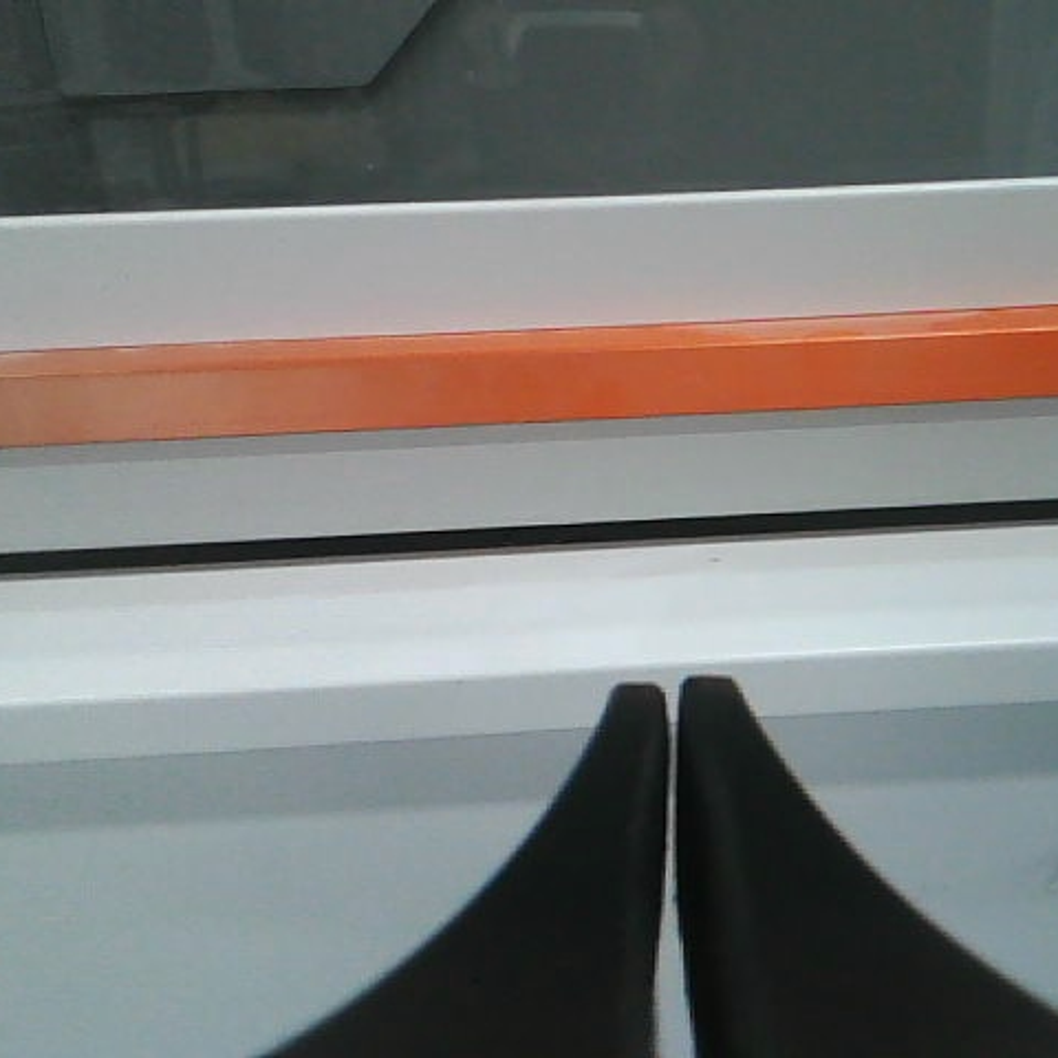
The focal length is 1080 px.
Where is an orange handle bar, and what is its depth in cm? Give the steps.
Pixel: (697, 371)
Edge pixels: (694, 324), (698, 412)
Span in pixels = sqrt((698 - 694)**2 + (412 - 324)**2) = 88 px
True span ~ 2.6 cm
Depth = focal length * true span / span in pixels = 1080 * 2.6 / 88 = 31.9 cm
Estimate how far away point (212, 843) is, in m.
0.320
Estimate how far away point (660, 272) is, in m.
0.312
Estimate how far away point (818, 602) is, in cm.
30.8
